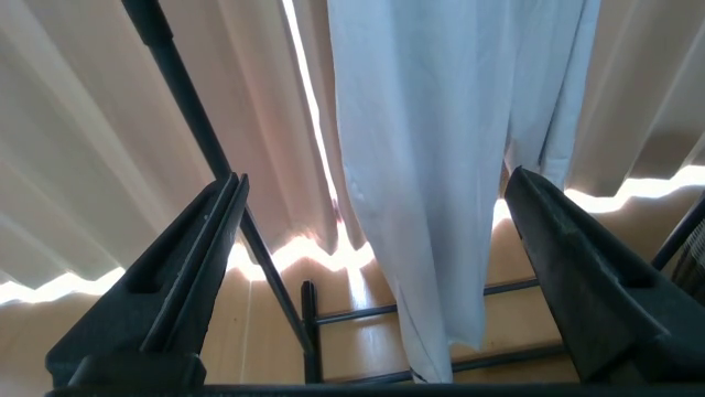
[request] Is pixel 546,225 nearer the camera than pixel 101,338, or is it the reverse? Answer in JSON.
[reply] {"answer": "pixel 101,338"}
[request] Is pixel 657,133 nearer the camera than pixel 628,27, or is it the reverse? Answer in JSON.
[reply] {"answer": "pixel 628,27"}
[request] Is pixel 35,126 nearer the camera than pixel 675,215, or is it the reverse? Answer in JSON.
[reply] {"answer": "pixel 35,126"}
[request] How much distance separates the camera from pixel 294,193 in inches? Answer in JSON.
[reply] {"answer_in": 35.4}
[request] Please determine how far apart pixel 35,126 and pixel 101,338 are. I need it in inches. Answer in JSON.
[reply] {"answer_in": 33.1}
[request] If you stretched a string from pixel 628,27 straight to pixel 294,193, how long would it be in inches? Answer in JSON.
[reply] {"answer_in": 30.4}
